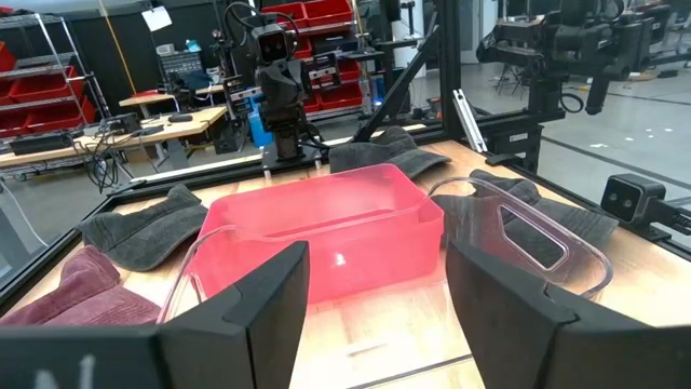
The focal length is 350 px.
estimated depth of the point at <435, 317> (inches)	13.0
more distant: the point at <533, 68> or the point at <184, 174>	point at <184, 174>
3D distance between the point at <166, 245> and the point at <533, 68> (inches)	27.2
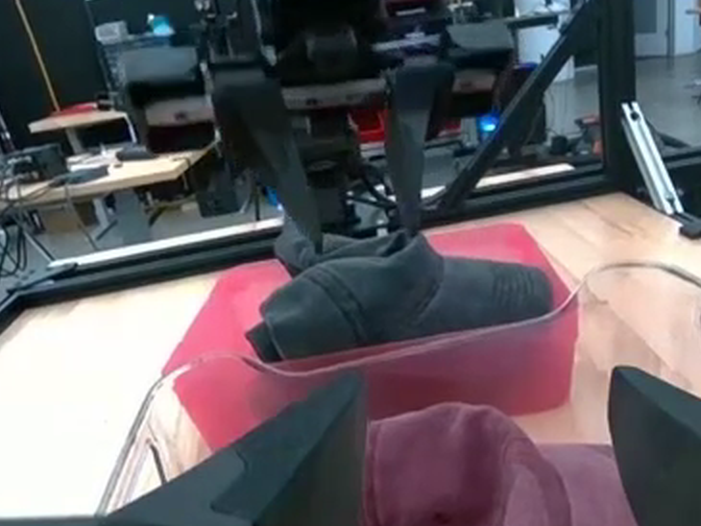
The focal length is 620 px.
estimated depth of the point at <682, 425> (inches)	2.9
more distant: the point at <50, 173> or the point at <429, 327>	point at <50, 173>
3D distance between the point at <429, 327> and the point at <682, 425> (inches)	12.3
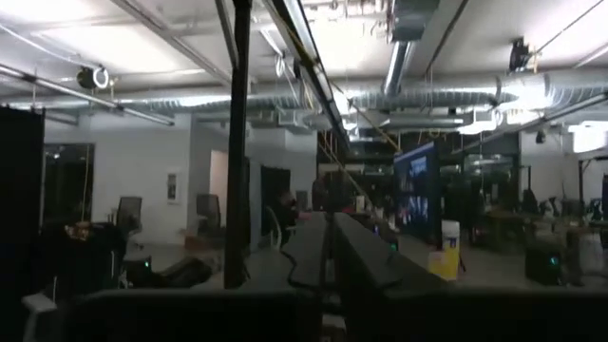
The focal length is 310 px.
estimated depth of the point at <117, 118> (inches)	202.0
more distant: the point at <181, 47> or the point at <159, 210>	point at <159, 210>
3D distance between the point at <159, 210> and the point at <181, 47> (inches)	108.3
